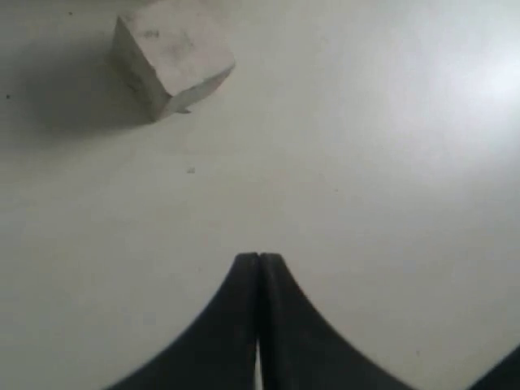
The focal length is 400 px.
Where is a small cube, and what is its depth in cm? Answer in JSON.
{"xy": [171, 53], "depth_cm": 17.7}
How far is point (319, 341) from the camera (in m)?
0.073
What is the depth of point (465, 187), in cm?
30.1
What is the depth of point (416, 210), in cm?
27.6
